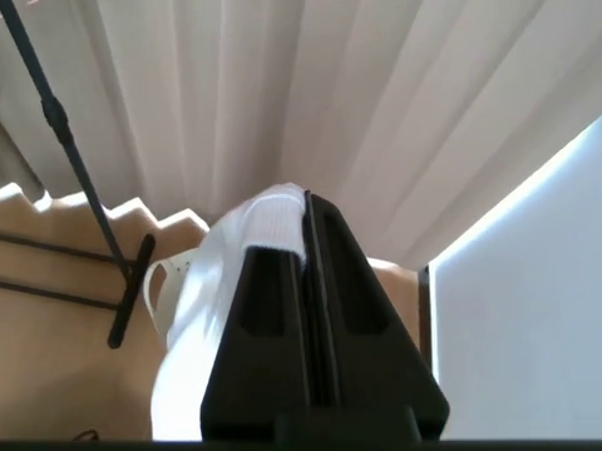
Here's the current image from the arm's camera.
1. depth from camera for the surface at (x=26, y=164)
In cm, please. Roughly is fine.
127
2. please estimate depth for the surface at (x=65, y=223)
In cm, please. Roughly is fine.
142
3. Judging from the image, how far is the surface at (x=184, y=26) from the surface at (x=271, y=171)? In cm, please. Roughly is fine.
45
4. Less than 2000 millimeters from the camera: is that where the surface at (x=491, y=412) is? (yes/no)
yes
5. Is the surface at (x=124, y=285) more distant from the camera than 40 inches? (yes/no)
yes
